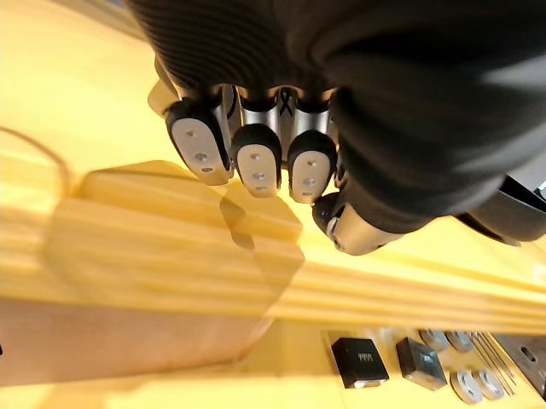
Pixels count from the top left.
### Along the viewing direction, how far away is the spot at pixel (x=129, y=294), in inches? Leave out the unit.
3.8

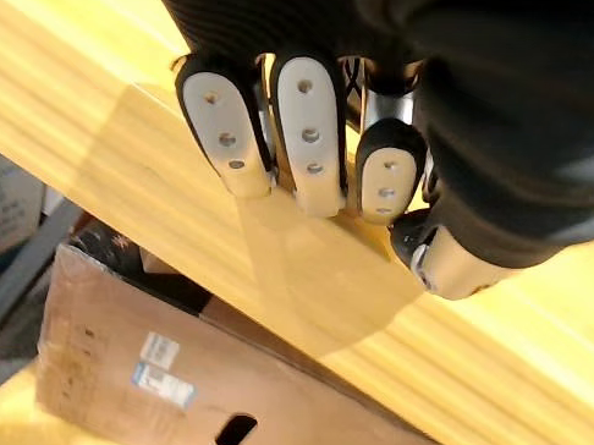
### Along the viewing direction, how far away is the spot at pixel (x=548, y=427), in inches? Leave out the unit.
5.1

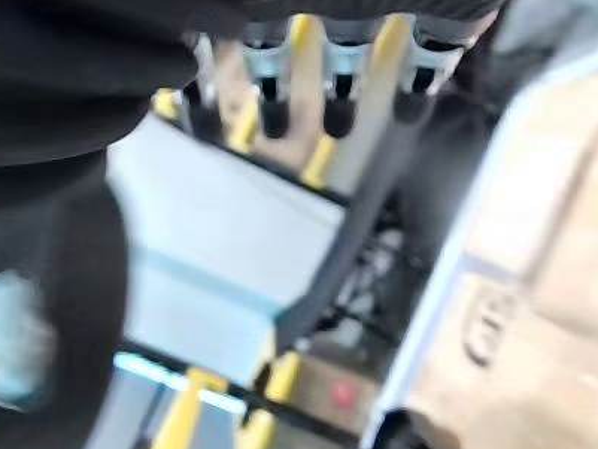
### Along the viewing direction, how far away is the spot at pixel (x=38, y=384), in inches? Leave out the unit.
6.0

